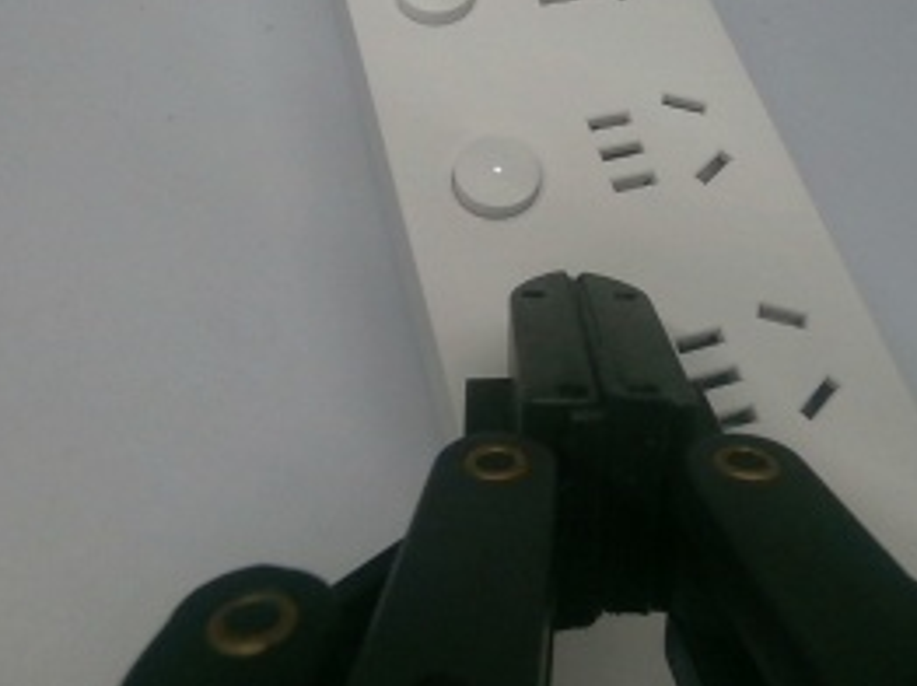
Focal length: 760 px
(1) how wide the round button near (498, 166) is?
Solution: 0.6 inches
(2) What's the z-distance of the power strip near (586, 155) from the camera?
(A) 5.0 inches
(B) 7.5 inches
Solution: (A)
(3) In this picture, how far from the camera is the round button near (498, 166)?
(A) 2.7 inches
(B) 4.8 inches
Solution: (B)
